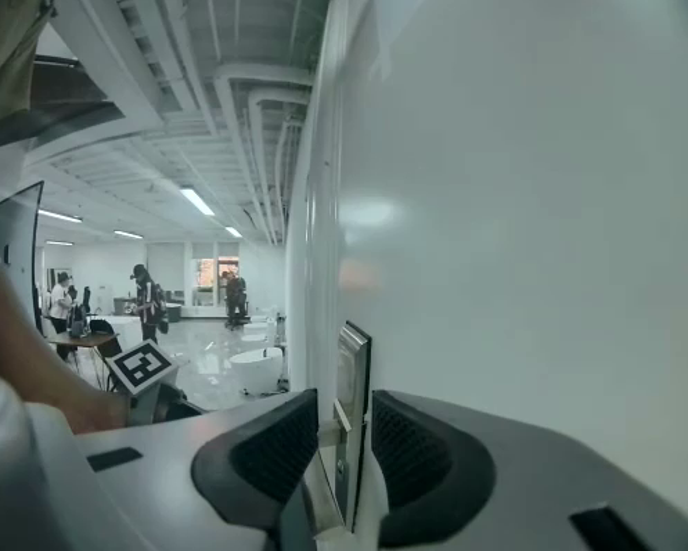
In this image, the depth of the surface at column 458, row 345 is roughly 8.9 centimeters.
The distance of the surface at column 356, row 324 from the surface at column 342, row 312 is about 4.9 centimeters.
The distance between the lens and the surface at column 389, row 422 is 8.5 centimeters.
In this photo, of the surface at column 244, row 254 and the surface at column 356, row 324, the more distant one is the surface at column 244, row 254.
Between the surface at column 254, row 259 and the surface at column 342, row 312, the one more in the foreground is the surface at column 342, row 312.
In this image, the depth of the surface at column 242, row 368 is roughly 223.1 centimeters.
